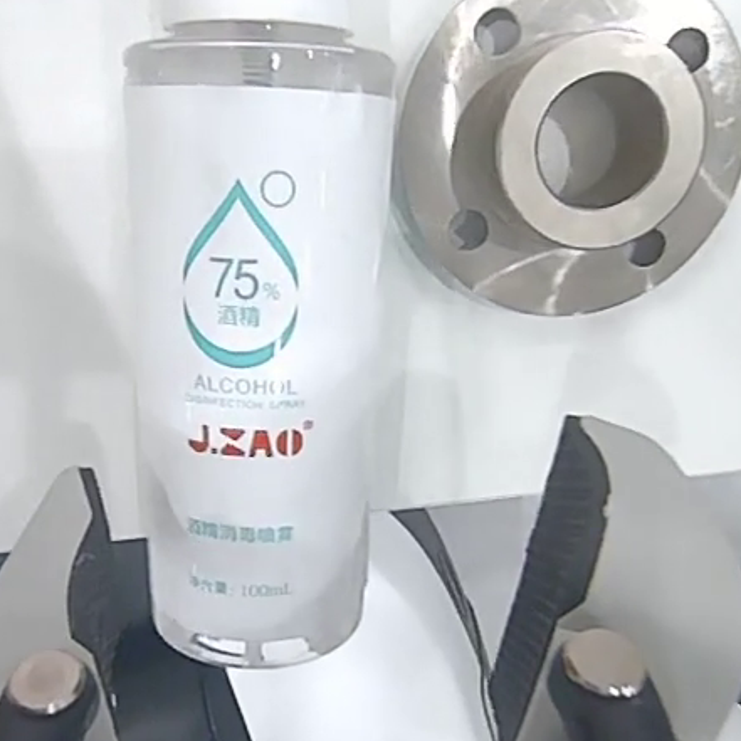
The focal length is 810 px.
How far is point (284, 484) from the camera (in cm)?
12.1
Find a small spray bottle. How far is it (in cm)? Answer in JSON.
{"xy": [252, 110], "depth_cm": 10.3}
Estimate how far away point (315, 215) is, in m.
0.109
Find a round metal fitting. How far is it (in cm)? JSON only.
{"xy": [573, 123], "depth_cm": 12.1}
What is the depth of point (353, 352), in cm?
11.9
